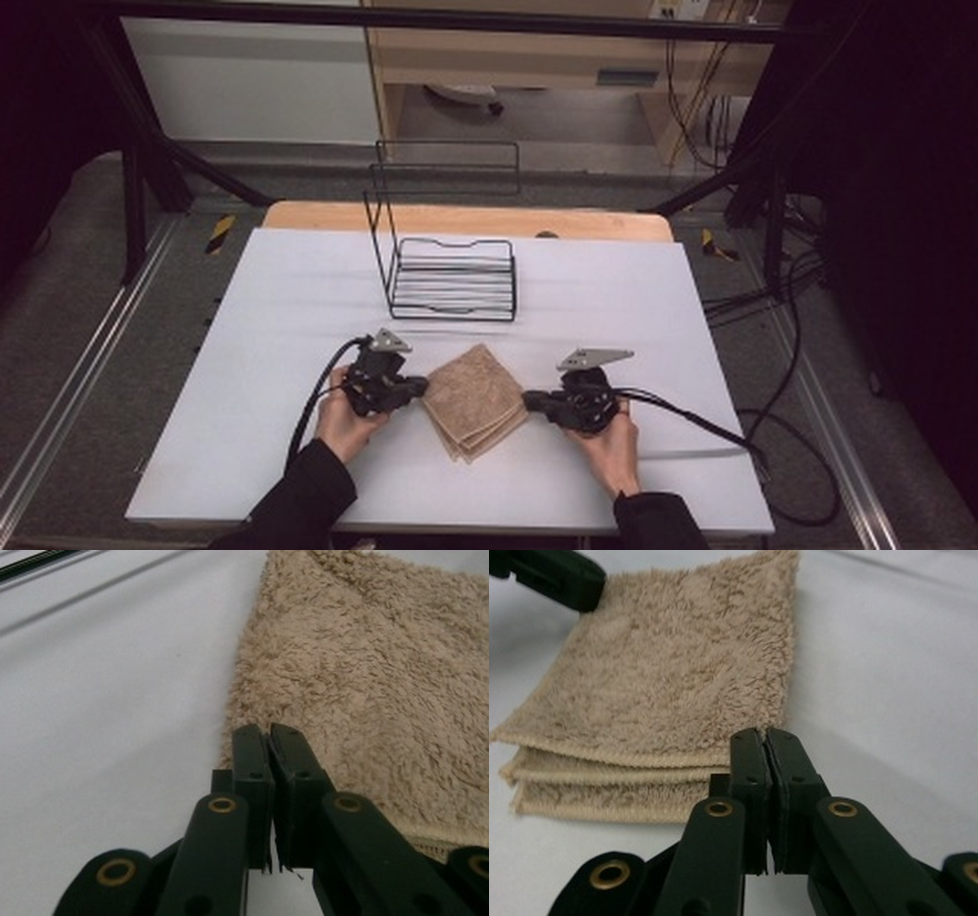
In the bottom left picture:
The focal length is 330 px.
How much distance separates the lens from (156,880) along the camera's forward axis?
0.061 metres

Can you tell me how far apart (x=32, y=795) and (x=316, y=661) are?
116mm

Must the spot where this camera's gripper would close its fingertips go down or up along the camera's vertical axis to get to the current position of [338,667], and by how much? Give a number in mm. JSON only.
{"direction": "up", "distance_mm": 34}

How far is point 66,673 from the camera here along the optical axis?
130 mm

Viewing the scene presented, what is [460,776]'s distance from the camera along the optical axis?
0.380 ft

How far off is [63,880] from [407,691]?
0.142m

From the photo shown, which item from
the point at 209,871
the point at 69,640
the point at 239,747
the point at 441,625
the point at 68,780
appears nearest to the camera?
the point at 209,871

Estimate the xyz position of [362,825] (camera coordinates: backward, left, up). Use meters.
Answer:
(-0.064, -0.023, -0.018)

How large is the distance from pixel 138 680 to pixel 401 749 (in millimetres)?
103

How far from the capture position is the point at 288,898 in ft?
0.378

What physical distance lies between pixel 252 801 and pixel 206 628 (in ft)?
0.329

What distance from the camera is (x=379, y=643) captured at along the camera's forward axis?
0.485 feet

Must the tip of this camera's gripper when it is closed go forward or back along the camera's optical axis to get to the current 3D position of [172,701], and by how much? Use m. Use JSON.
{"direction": "forward", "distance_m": 0.021}

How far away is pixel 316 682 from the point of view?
0.128 metres

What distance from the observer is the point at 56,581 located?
5.73 inches

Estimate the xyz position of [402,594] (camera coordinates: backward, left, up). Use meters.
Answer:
(-0.165, -0.077, 0.068)

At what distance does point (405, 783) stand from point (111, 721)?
10.8 centimetres

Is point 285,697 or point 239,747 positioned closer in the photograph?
point 239,747

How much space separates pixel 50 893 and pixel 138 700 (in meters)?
0.073

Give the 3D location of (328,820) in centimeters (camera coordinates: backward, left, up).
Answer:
(-6.7, -1.7, -1.8)

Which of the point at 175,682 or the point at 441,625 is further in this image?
the point at 441,625

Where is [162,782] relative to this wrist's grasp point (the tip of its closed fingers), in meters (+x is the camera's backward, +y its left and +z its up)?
(-0.008, 0.035, -0.011)

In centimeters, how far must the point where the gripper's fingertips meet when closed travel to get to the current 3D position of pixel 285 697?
2.5

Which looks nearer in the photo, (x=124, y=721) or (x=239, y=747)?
(x=239, y=747)

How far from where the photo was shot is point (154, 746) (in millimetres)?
126

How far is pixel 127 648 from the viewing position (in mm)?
140

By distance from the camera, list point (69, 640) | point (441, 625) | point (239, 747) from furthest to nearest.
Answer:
point (441, 625) → point (69, 640) → point (239, 747)
